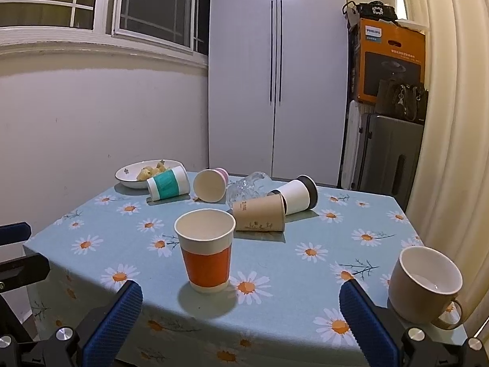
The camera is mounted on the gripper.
[request] If one person said the orange-banded paper cup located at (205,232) is left of the tan mug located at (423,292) and another said the tan mug is left of the orange-banded paper cup, which claim would be right, the first claim or the second claim?
Options: the second claim | the first claim
[reply] the first claim
[request] After a horizontal mirror of the image, is the orange-banded paper cup found to the right or left of the tan mug?
Options: left | right
[reply] right
[request] A graduated filter darkens the photo progressively toward its top edge. Which of the tan mug or the orange-banded paper cup gets darkened more?
Options: the tan mug | the orange-banded paper cup
[reply] the orange-banded paper cup
